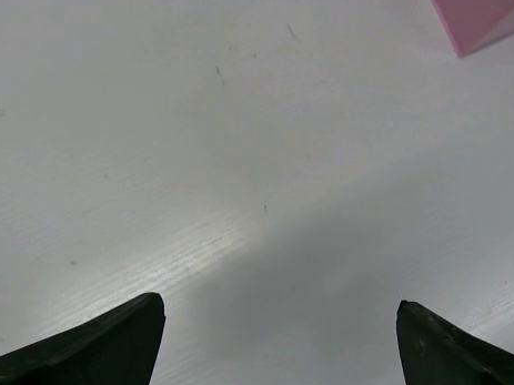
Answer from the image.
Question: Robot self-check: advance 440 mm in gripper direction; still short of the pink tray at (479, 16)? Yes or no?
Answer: no

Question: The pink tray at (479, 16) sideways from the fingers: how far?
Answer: right 13.5 cm

